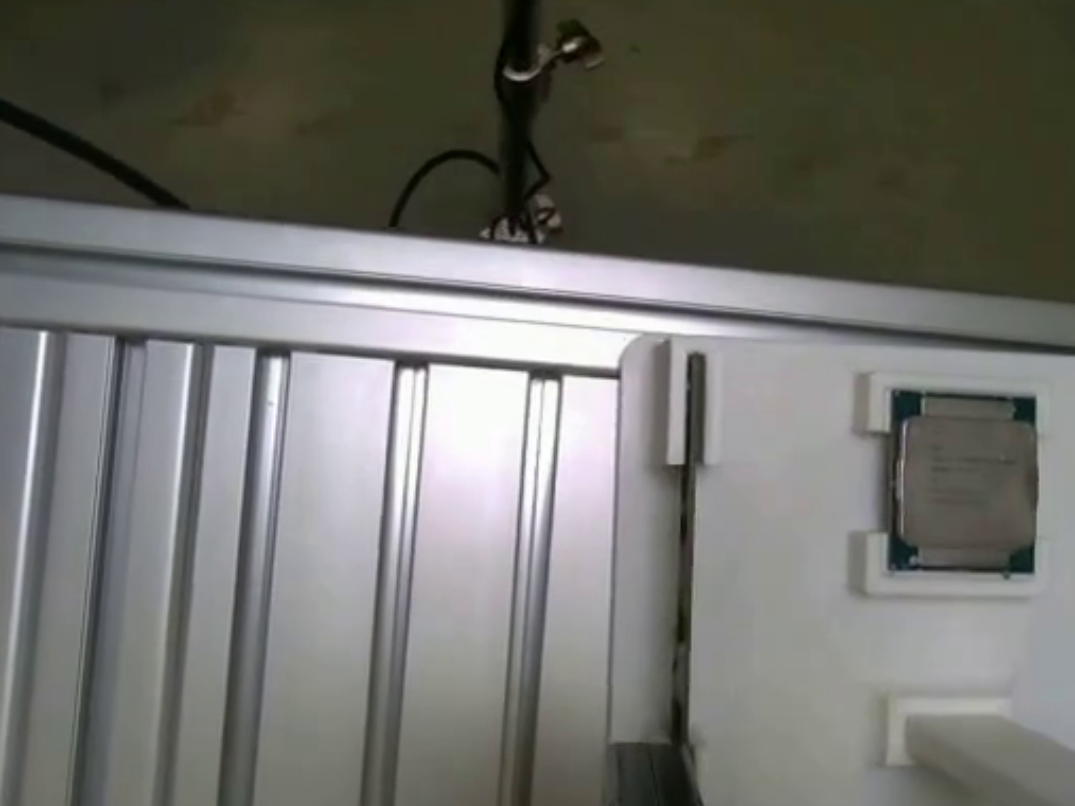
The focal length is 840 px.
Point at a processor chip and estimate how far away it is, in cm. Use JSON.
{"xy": [963, 457], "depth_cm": 24.0}
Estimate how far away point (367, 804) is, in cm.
23.8
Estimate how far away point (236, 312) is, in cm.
23.9
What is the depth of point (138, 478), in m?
0.234
